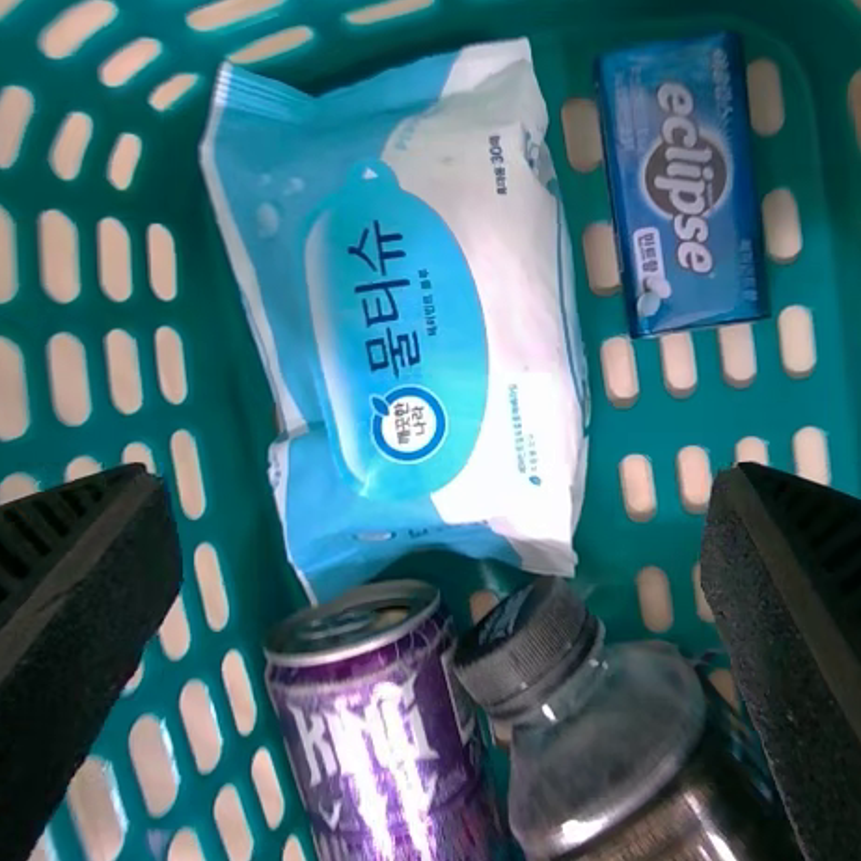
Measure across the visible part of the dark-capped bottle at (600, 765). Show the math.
Physical size ≈ 6.1 cm
Edges: (509, 820), (708, 702)
Size in pixels = √((708 - 509)² + (820 - 702)²) = 231 px
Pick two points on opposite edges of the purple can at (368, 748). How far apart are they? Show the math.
Physical size ≈ 5.2 cm
Edges: (293, 770), (476, 719)
Size in pixels = √((476 - 293)² + (770 - 719)²) = 190 px
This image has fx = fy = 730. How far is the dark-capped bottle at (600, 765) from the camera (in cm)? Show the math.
Depth = focal length × physical size / size in pixels = 730 × 6.1 / 231 = 19.3 cm
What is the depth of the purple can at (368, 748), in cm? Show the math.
Depth = focal length × physical size / size in pixels = 730 × 5.2 / 190 = 20.0 cm
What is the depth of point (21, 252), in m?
0.17
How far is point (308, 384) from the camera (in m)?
0.19
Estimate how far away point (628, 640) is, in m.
0.24
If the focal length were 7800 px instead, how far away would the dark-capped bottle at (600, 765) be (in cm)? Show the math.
Depth = focal length × physical size / size in pixels = 7800 × 6.1 / 231 = 206.0 cm
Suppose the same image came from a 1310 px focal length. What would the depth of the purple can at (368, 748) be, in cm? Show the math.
Depth = focal length × physical size / size in pixels = 1310 × 5.2 / 190 = 35.9 cm
